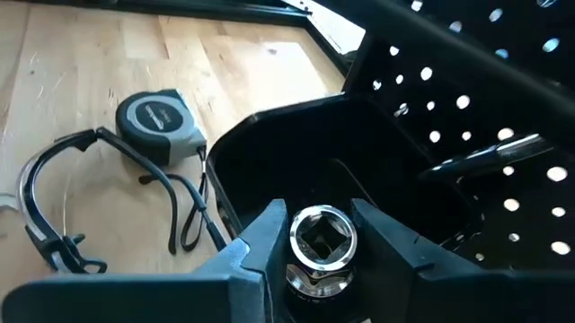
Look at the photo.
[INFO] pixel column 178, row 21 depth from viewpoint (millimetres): 391
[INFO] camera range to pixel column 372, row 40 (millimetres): 164
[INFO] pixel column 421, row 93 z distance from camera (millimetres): 163
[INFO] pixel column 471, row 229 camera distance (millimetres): 147
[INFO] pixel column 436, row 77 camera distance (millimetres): 155
